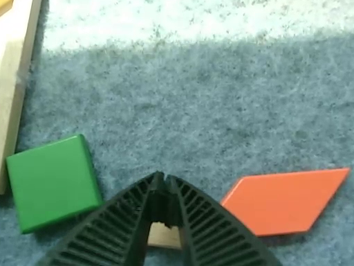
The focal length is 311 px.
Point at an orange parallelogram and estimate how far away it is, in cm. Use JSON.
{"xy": [284, 199], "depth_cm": 13.4}
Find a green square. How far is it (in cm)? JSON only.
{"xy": [52, 182], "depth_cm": 13.6}
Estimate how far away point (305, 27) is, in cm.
16.5
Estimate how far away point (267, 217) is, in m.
0.133
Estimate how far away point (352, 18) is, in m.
0.166
